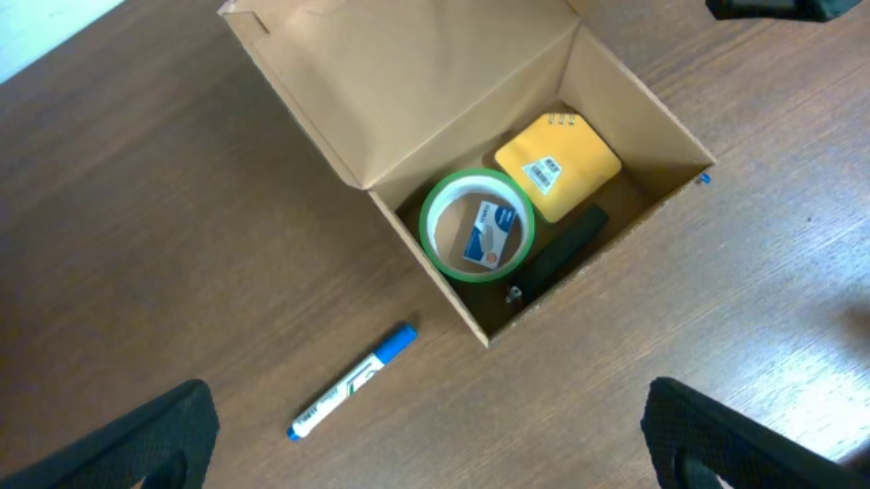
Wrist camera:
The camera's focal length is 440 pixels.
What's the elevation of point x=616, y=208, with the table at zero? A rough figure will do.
roughly 0 cm

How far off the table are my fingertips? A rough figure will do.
roughly 29 cm

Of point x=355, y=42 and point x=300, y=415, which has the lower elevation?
point x=300, y=415

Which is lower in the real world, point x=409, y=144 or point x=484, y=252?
point x=484, y=252

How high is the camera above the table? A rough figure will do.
roughly 39 cm

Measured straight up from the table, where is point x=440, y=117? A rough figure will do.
roughly 10 cm

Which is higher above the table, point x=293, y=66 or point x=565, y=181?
point x=293, y=66

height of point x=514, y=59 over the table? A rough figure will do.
roughly 10 cm

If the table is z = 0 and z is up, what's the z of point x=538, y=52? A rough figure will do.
roughly 10 cm

